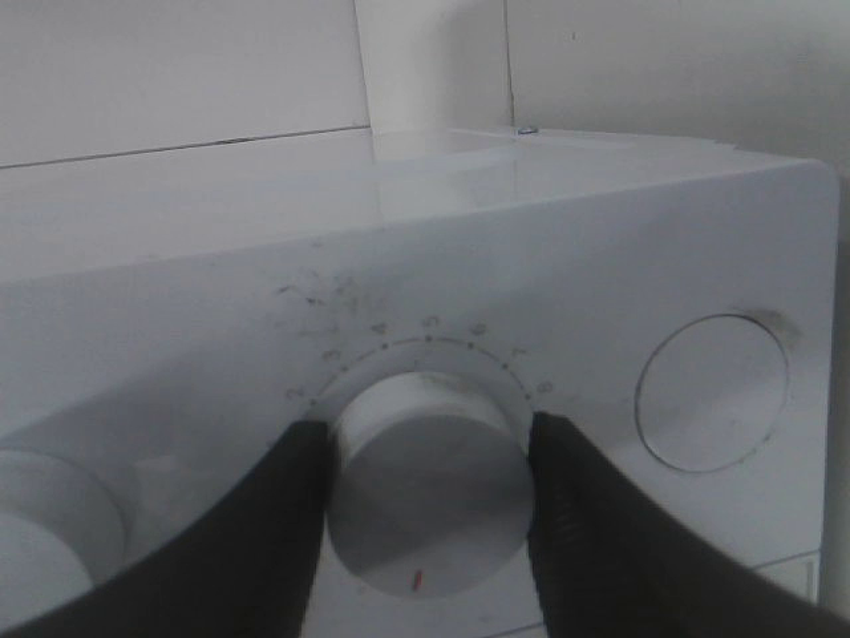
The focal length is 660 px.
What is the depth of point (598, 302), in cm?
12.9
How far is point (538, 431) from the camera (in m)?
0.110
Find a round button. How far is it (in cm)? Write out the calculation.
Location: (711, 391)
Edge pixels: (652, 454), (771, 335)
Size in the image = √((771 - 652)² + (454 - 335)²) = 168 px
Real size ≈ 3.5 cm
Depth = focal length · real size / size in the image = 660 · 3.5 / 168 = 13.8 cm
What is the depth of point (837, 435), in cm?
16.7
